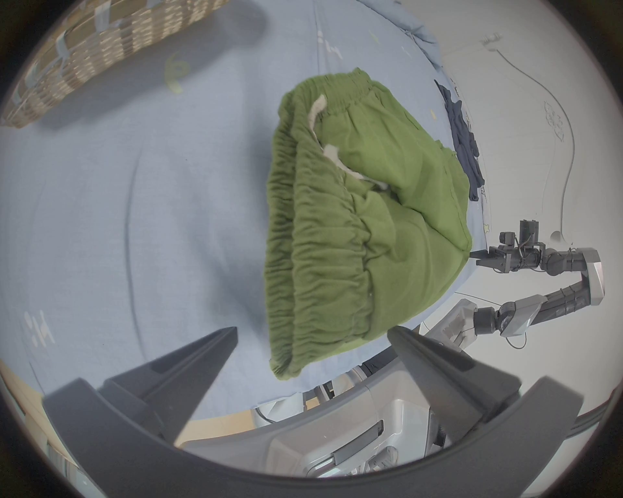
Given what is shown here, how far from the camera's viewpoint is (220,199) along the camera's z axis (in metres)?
0.096

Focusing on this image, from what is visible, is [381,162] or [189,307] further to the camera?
[381,162]

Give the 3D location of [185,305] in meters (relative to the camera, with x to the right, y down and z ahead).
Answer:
(-0.078, 0.035, 0.086)

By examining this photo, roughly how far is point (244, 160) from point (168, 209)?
58mm

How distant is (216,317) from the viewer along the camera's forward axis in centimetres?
9.5

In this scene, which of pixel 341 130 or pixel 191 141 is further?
pixel 341 130

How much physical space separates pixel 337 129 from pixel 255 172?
65 millimetres

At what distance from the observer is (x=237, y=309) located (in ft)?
0.336

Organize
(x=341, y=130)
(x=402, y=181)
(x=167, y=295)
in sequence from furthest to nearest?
(x=402, y=181)
(x=341, y=130)
(x=167, y=295)

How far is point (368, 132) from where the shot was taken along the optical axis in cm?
10.8

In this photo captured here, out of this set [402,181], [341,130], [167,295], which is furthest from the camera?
[402,181]

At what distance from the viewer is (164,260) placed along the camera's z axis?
8.0 centimetres

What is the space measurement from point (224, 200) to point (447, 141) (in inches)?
21.20

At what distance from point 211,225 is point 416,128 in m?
0.259

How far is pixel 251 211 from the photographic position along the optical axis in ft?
0.351

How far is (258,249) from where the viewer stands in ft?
0.361

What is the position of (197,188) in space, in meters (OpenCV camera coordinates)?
(-0.071, -0.038, 0.088)

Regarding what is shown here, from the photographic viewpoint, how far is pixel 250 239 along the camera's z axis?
0.351 feet

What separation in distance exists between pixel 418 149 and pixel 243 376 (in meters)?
0.239

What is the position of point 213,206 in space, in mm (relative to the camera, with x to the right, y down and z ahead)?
(-61, -27, 94)

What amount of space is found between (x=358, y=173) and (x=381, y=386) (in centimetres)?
25.8

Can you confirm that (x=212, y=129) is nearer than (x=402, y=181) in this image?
Yes

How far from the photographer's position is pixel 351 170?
12.1 centimetres
